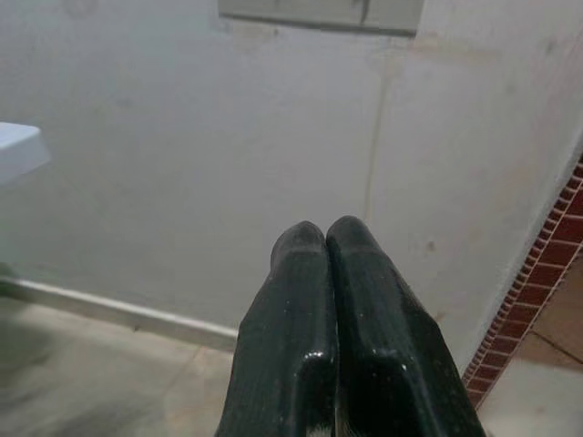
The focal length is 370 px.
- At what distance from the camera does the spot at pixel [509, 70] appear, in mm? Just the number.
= 539
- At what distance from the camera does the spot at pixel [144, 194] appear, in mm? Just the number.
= 831
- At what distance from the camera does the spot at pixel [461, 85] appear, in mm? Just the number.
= 562
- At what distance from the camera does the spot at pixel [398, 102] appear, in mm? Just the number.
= 596
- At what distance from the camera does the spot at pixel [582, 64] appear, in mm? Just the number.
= 516
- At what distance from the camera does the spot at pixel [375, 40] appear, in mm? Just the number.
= 554
